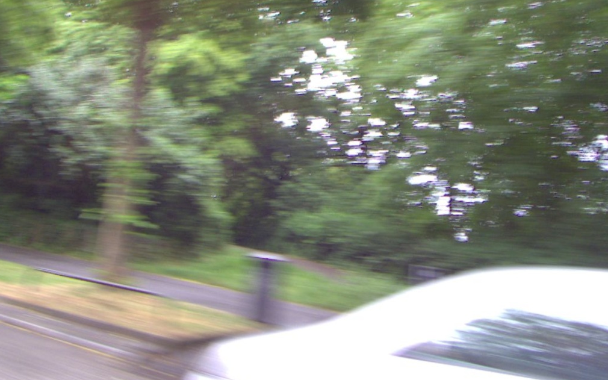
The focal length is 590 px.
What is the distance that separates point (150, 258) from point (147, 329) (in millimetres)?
8459

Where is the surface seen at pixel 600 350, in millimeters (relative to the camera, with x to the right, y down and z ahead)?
(1378, 720, 2729)

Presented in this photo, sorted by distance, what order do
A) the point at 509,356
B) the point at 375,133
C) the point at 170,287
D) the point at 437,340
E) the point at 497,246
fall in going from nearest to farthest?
1. the point at 437,340
2. the point at 509,356
3. the point at 170,287
4. the point at 497,246
5. the point at 375,133

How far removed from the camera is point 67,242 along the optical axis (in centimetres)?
1716

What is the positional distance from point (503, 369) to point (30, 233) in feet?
55.8

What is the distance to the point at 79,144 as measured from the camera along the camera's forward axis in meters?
17.9

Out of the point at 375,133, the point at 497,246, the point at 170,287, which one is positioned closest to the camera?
the point at 170,287

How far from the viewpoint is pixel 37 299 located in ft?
28.7

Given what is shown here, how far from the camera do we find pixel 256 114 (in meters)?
23.7

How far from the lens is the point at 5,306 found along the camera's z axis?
27.7ft

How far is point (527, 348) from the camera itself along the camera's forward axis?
4131 millimetres

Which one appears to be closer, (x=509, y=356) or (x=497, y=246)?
(x=509, y=356)

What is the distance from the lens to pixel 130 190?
9.33 metres

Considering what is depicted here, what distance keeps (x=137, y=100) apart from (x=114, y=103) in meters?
10.9

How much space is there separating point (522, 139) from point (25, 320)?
1423 centimetres

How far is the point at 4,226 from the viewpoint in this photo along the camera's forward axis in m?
18.9

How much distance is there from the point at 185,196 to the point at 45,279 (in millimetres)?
6216

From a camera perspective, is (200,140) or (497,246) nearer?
(497,246)

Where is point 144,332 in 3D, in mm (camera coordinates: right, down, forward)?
(-2020, 1728, 7348)

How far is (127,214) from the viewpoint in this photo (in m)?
9.24

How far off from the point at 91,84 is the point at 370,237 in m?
11.2

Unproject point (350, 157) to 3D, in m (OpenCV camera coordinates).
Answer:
(2.14, -1.42, 27.83)

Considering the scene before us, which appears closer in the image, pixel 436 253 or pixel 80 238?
pixel 436 253
